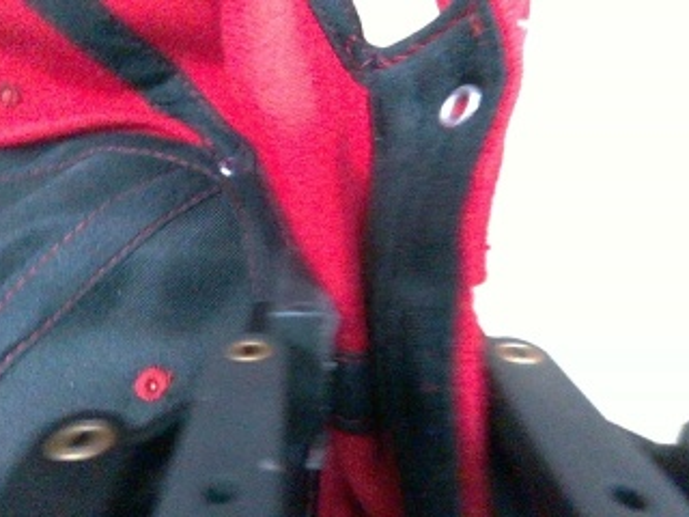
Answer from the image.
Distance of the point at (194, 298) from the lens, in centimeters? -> 11.8
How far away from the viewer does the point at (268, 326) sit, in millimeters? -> 82
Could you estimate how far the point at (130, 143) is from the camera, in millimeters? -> 142
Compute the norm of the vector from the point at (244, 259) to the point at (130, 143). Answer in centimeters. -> 5.8
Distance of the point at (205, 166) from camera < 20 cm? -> Yes.
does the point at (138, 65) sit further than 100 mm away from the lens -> Yes.
